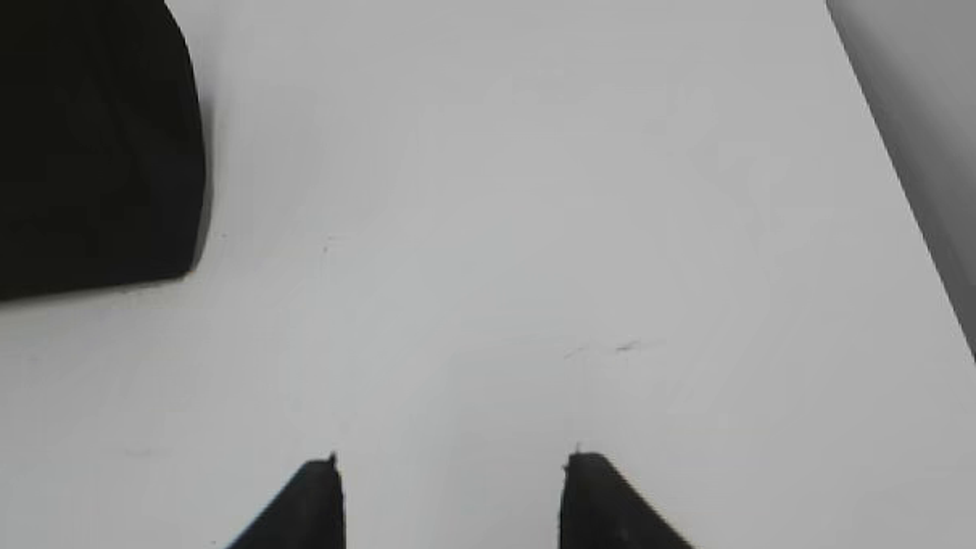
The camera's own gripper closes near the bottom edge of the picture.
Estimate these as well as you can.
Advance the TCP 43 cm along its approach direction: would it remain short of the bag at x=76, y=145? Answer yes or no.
No.
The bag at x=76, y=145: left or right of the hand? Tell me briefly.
My answer: left.
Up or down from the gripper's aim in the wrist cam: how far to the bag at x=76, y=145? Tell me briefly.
Moving 1.4 cm up aligns it.
